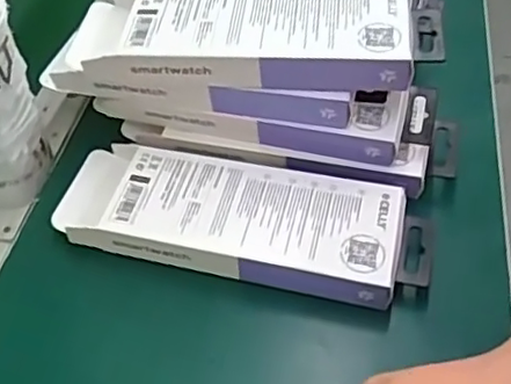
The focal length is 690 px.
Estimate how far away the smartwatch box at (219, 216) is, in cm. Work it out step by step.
Opposite edges: (68, 187), (432, 261)
True span ≈ 22.6 cm
Apparent span = √((432 − 68)² + (261 − 187)²) = 371 px
Distance = focal length × true span / apparent span = 690 × 22.6 / 371 = 42.0 cm
